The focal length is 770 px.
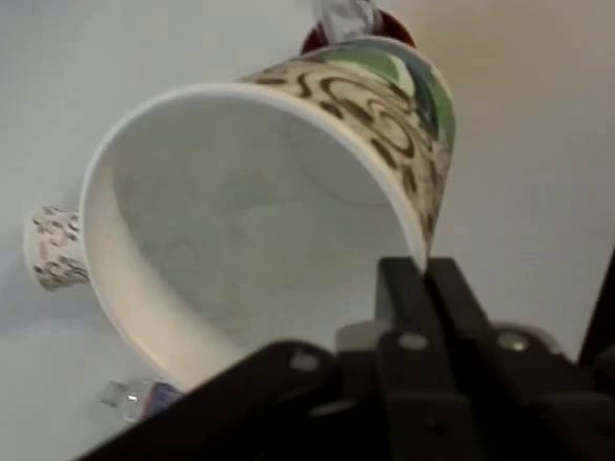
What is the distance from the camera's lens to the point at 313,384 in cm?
11.5

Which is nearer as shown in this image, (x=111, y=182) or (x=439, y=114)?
(x=111, y=182)

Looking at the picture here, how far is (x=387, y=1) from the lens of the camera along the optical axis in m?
0.652

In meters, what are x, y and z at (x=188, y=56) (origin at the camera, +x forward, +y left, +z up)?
(0.693, 0.108, 0.158)

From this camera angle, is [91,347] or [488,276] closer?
[488,276]

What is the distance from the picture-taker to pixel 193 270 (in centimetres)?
21.9

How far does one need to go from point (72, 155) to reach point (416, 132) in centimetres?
61.0

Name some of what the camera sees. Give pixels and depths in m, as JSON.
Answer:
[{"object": "cup", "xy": [385, 111], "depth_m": 0.191}]

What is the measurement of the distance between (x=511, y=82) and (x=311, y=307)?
49.0cm

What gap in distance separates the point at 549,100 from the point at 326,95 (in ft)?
1.740

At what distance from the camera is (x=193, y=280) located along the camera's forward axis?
8.62 inches

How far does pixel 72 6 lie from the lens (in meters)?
0.696

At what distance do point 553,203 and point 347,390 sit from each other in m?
0.611

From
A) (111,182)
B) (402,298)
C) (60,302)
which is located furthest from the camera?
(60,302)

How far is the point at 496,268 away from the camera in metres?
0.725

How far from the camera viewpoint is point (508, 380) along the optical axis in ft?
0.386

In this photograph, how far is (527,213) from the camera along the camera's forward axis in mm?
702

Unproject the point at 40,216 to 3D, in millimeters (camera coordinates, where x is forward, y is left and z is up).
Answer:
(750, 263, 14)
